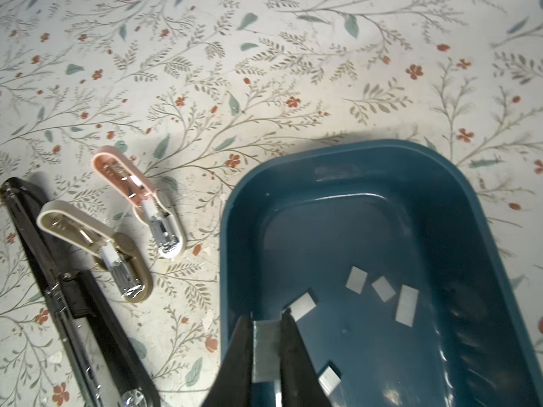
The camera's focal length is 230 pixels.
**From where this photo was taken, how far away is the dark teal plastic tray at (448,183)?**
~15.3 cm

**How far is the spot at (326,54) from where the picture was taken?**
~26.0 cm

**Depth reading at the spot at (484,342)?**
~14.8 cm

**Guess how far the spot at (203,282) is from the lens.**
~22.0 cm

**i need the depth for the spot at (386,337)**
~18.2 cm

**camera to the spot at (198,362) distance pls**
~20.4 cm

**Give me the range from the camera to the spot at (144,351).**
~21.4 cm

